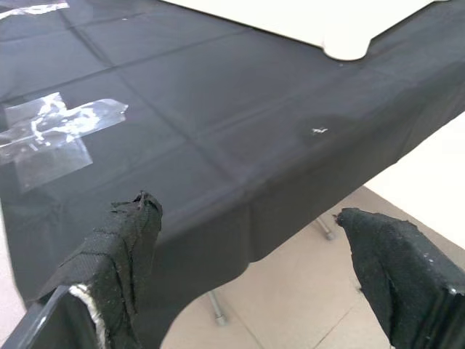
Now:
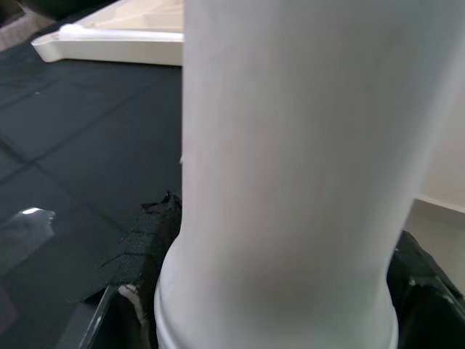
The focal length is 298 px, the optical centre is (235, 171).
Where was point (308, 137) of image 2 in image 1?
out of view
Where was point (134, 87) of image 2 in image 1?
[210, 34]
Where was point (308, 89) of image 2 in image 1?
out of view
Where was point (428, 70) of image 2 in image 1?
out of view
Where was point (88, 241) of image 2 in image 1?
[152, 130]
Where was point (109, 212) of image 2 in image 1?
[172, 116]
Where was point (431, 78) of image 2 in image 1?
out of view
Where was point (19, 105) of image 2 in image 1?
[107, 24]
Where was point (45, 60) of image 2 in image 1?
out of view
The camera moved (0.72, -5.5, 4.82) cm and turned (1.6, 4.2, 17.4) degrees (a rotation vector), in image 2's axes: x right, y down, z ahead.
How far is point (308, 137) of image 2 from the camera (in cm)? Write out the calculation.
Same point in image 1: out of view, so can't triangulate
Estimated depth ≈ 5.1 cm
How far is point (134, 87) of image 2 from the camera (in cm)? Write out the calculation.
Same point in image 1: (210, 34)
Lens distortion: small
Without the rotation = (210, 34) rotated by (-1.6, -4.2, -17.4) degrees = (150, 59)
Disparity in y = 59 − 87 = -28 px
Pixels from centre = 59 − 171 = -112 px
Depth = (focal length × move down − pixels from centre × move ahead) ÷ disparity = (298 × (-5.5) − (-112) × 4.82) ÷ (-28) = (-1639 − (-539.84)) ÷ (-28) = -1099.16 ÷ (-28) = 39.3 cm
